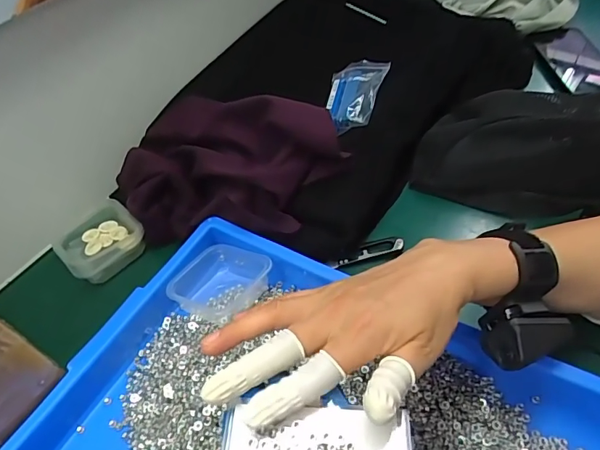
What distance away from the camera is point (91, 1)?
54.1 centimetres

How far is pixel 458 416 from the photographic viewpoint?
1.165 ft

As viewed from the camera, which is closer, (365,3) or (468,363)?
(468,363)

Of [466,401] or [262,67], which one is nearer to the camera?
[466,401]

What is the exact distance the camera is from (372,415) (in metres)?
0.221

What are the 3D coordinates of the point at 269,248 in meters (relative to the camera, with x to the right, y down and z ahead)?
(-0.030, 0.023, 0.441)

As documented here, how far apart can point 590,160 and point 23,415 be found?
57.3cm

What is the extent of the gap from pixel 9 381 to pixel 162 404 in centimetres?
11.5

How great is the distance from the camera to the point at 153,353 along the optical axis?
0.419m

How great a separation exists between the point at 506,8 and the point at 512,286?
61.6 centimetres

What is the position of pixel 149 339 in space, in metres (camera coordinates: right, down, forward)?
(-0.143, 0.108, 0.433)

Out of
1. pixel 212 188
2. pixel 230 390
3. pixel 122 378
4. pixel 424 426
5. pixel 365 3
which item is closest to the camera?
pixel 230 390

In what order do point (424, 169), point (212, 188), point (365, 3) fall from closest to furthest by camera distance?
point (212, 188) < point (424, 169) < point (365, 3)

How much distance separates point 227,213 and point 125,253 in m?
0.126

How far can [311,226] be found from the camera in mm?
460

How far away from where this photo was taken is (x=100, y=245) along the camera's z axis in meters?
0.498

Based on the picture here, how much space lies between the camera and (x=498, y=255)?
0.306 m

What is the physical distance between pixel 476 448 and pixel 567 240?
0.169 m

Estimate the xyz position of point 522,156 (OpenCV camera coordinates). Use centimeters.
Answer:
(24.4, -7.5, 50.0)

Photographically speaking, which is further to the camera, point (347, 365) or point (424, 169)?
point (424, 169)

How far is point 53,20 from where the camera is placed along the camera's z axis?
0.542 meters

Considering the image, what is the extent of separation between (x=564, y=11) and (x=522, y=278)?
1.953 ft

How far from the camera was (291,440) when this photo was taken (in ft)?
0.776
